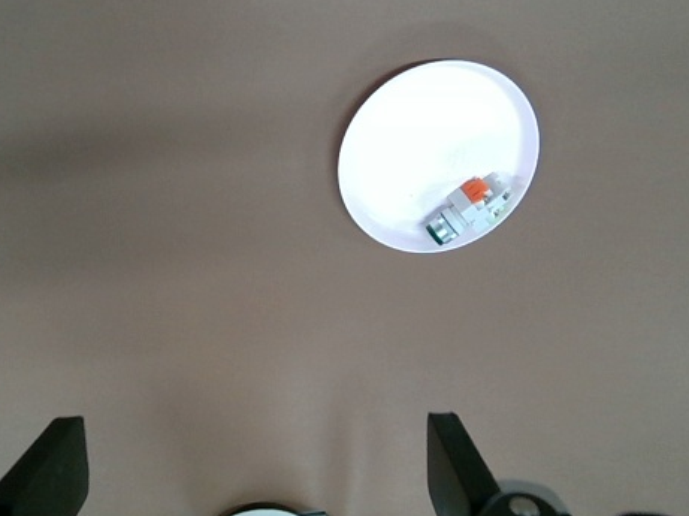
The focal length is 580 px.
wrist cam says up or down from the gripper's centerline for the white plate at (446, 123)?
a: up b: down
-> a
Does reaching the white plate mean moving the hand left or right?
a: left b: right
-> b
How far does the hand need to go straight ahead to be even with the white plate?
a: 36.7 cm b: 80.3 cm
-> a
